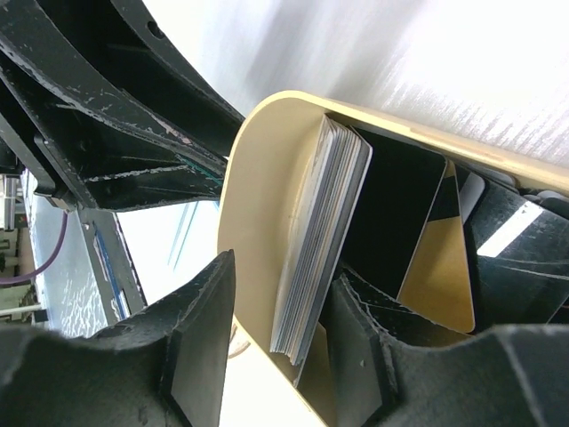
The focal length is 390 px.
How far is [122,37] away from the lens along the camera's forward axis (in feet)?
0.545

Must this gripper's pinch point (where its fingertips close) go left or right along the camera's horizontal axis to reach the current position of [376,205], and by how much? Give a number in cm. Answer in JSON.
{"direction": "right", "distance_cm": 3.6}

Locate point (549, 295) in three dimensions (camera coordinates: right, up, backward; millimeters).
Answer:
(73, -23, -105)

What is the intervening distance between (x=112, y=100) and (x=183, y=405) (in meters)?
0.120

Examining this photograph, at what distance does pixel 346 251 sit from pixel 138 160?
0.104 metres

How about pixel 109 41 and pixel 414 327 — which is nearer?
pixel 414 327

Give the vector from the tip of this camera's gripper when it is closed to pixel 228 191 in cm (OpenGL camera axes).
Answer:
(-2.2, 2.7, -2.4)

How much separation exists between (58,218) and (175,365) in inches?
29.18

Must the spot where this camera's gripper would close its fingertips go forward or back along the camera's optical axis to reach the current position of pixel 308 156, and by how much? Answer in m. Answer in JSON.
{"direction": "forward", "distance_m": 0.022}

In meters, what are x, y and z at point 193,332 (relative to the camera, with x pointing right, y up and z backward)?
(-0.018, -0.024, -0.076)

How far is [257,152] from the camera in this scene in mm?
168

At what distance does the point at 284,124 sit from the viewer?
0.160 meters

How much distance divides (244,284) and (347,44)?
4.69 inches

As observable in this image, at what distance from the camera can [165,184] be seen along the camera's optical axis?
18.7 centimetres

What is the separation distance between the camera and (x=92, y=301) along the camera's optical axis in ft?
1.686

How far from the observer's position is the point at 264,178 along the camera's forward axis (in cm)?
17.7

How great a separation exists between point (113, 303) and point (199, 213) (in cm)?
24.7

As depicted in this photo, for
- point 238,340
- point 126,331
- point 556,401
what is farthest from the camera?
point 238,340

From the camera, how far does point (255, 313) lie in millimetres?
171

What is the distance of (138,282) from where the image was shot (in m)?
0.390

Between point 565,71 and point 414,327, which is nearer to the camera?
point 414,327

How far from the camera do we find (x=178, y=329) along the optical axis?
7.5cm

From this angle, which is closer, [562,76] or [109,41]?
[562,76]

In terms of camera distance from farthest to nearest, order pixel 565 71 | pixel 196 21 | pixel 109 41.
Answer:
pixel 196 21 > pixel 109 41 > pixel 565 71

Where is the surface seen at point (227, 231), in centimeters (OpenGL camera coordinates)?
(-2.7, -0.9, -18.3)

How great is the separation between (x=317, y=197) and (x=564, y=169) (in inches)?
2.77

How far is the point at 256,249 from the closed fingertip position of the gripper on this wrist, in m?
0.041
